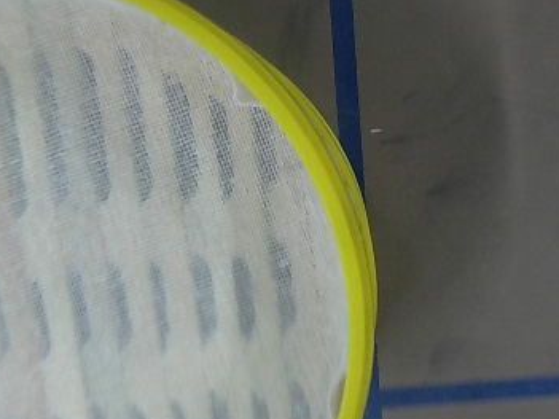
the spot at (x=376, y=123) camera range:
0.326 m
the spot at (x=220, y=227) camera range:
0.253 m
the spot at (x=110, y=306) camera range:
0.267 m
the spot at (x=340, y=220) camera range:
0.219 m
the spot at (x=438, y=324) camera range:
0.335 m
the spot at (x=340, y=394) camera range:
0.245 m
